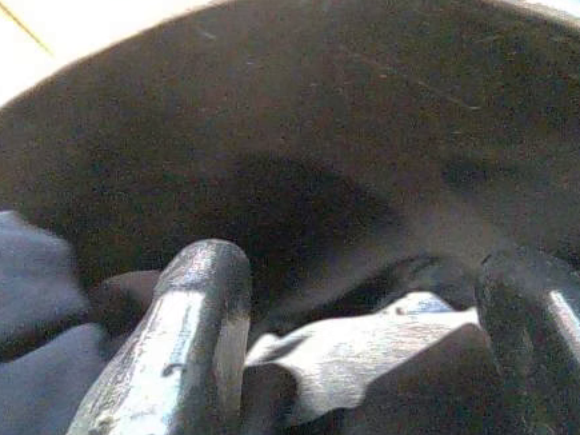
Tell me which of pixel (464, 94) and pixel (536, 348) sits nearer to the lens.
[a] pixel (536, 348)
[b] pixel (464, 94)
Answer: a
Is pixel (182, 302) located more distant from the camera compared to pixel (450, 98)?
[a] No
[b] Yes
Answer: a
From the camera, how far is pixel (355, 12)?
[a] 0.143 meters
[b] 0.234 meters
[c] 0.384 meters
Answer: a
Depth to pixel (530, 355), please.
[a] 0.075 meters
[b] 0.043 meters
Answer: a
Camera-to-pixel (195, 412) range?
[a] 0.035 meters
[b] 0.060 meters
[c] 0.021 meters
[d] 0.012 meters
Answer: b
